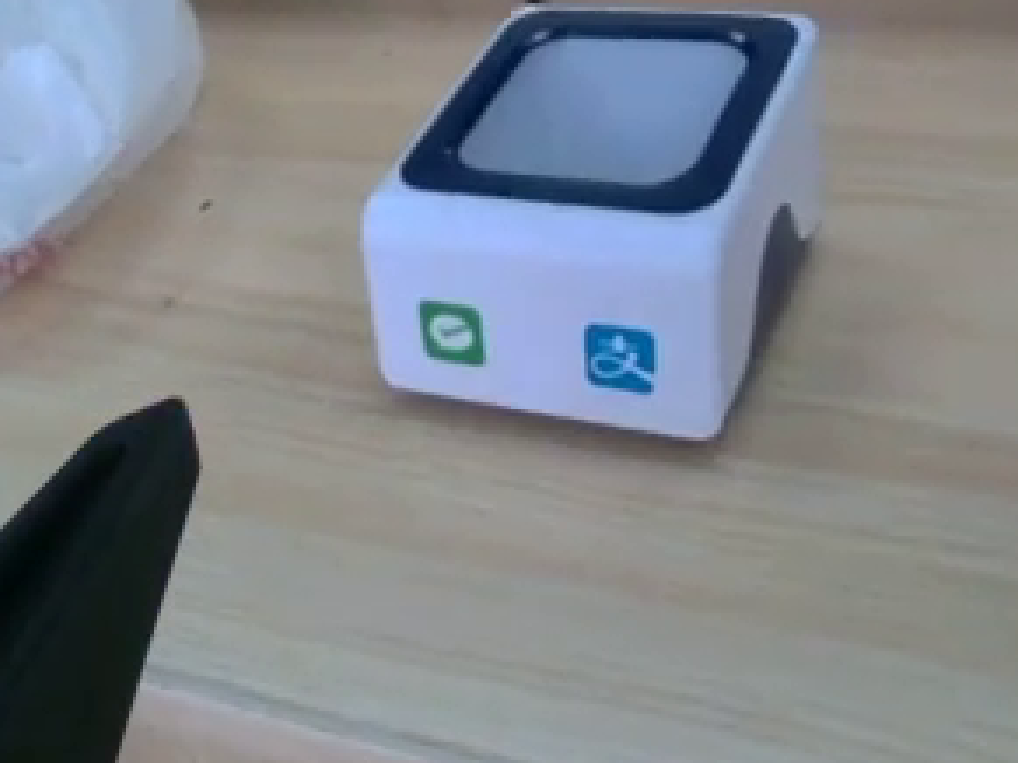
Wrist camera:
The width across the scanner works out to 0.126 meters.
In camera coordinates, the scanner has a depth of 0.270 meters.
